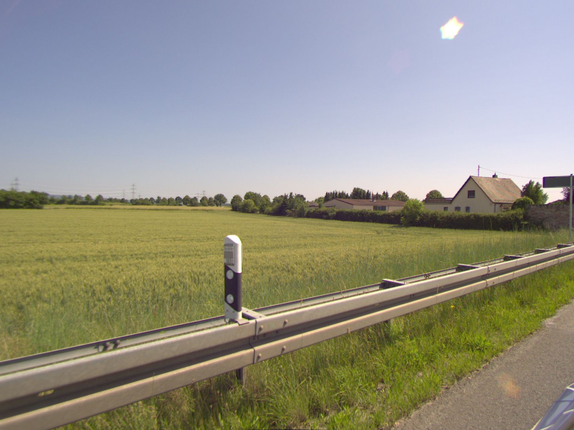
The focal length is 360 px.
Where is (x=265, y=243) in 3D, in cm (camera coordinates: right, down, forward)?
(-133, 174, 2248)

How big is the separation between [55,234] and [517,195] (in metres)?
65.3

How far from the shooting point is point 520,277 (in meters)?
6.82

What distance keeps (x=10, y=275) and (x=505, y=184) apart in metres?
68.5

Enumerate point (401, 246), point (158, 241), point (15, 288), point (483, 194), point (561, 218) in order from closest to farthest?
1. point (15, 288)
2. point (401, 246)
3. point (158, 241)
4. point (561, 218)
5. point (483, 194)

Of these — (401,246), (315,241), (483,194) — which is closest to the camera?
(401,246)

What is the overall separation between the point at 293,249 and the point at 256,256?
404 centimetres

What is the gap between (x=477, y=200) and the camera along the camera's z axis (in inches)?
2333

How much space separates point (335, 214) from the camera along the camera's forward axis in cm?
6989

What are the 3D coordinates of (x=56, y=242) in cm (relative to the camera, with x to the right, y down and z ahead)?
(-1380, 155, 2150)

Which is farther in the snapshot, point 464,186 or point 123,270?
point 464,186

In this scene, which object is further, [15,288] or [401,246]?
[401,246]

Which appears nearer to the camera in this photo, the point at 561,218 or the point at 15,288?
the point at 15,288

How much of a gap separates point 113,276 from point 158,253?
7156mm

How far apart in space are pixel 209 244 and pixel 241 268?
10591 millimetres

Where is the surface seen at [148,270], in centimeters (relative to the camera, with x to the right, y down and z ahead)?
(-417, 159, 1077)

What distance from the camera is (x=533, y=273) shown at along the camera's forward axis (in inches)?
266

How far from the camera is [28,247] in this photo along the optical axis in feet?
58.0

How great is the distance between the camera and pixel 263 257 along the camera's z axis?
44.1 ft

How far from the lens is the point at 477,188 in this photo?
2330 inches

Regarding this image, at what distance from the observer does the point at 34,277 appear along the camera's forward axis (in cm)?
947

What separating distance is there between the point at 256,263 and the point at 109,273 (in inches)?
173

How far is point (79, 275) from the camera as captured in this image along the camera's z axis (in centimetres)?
1035
